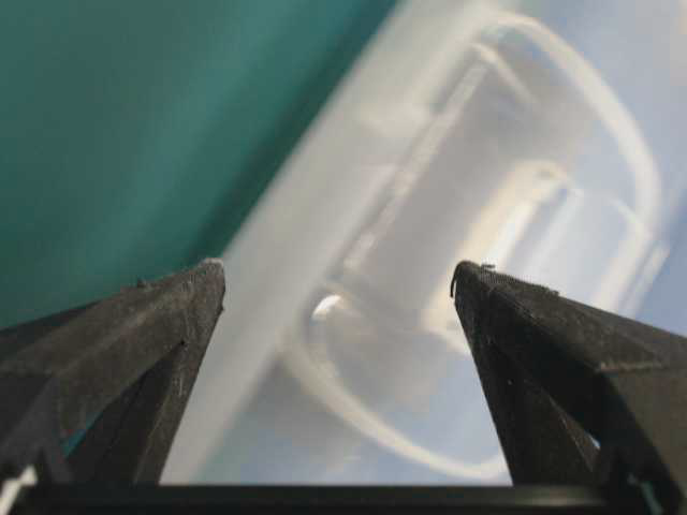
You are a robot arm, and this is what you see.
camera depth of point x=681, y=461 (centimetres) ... 9
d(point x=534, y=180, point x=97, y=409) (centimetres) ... 20
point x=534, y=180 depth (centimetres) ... 26
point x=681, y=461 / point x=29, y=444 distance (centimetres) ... 8
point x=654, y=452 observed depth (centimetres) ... 9
